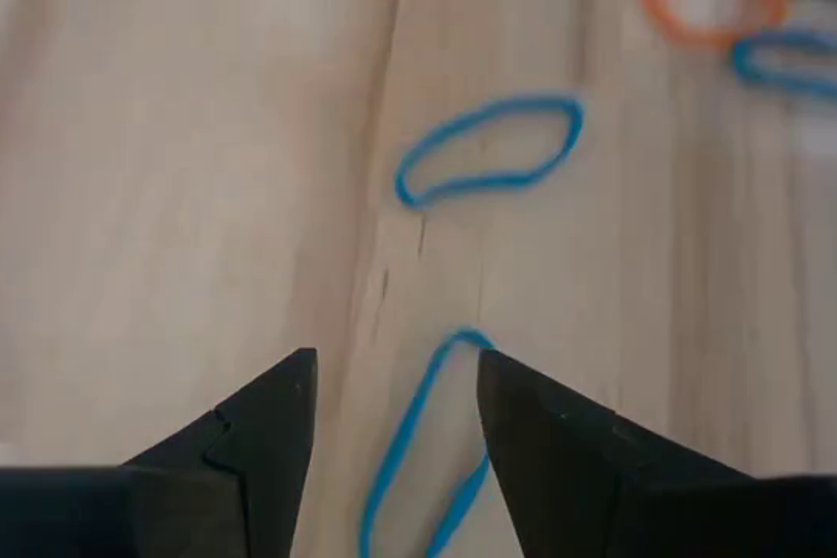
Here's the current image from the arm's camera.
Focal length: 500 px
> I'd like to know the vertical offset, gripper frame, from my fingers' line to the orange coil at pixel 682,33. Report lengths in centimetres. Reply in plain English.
I'd say 8.0 centimeters up.
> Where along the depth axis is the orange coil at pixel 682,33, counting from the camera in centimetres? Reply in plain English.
About 20.7 centimeters from the camera.
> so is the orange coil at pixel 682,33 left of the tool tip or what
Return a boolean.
false
